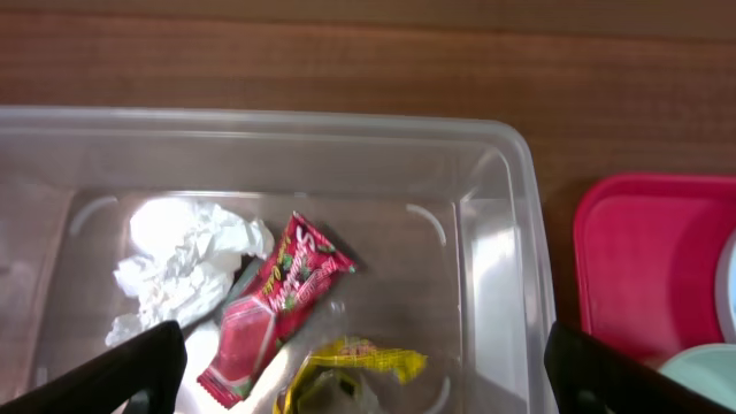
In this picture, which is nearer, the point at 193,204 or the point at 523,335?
the point at 523,335

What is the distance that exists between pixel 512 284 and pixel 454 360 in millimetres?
92

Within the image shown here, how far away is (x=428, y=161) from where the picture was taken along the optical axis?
0.694ft

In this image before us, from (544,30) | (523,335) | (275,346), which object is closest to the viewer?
(523,335)

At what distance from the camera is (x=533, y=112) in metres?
0.298

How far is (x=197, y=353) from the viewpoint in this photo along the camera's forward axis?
244mm

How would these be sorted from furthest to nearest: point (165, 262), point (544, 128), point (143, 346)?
point (544, 128) > point (165, 262) > point (143, 346)

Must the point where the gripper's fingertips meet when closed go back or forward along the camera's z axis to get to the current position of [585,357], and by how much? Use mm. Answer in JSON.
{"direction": "back", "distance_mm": 17}

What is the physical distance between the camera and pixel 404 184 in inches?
9.79

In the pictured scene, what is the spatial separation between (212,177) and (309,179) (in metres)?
0.066

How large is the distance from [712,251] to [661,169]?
2.68 inches

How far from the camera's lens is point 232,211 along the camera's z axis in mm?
271

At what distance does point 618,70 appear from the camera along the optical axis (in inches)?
12.17

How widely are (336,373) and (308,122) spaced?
143 mm

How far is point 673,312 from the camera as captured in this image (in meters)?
0.258

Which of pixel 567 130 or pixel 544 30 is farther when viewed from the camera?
pixel 544 30

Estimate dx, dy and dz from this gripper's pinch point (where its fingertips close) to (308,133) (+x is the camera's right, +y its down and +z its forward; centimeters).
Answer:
(-2.9, -7.1, 9.3)

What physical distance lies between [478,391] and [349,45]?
0.893ft

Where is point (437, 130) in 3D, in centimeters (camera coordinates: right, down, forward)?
(3.4, -3.9, 18.5)

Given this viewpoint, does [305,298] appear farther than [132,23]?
No

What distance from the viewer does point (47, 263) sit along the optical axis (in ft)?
0.847

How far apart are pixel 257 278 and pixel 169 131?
102 millimetres

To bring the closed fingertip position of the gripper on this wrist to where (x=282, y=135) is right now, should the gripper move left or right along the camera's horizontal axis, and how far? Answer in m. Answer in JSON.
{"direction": "left", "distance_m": 0.043}

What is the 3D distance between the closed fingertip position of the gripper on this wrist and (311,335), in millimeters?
168

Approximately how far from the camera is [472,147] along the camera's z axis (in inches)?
7.52

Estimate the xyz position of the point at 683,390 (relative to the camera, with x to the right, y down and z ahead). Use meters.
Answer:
(0.052, 0.030, 0.061)

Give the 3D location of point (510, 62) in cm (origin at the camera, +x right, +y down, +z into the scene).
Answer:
(11.7, -12.1, 30.9)
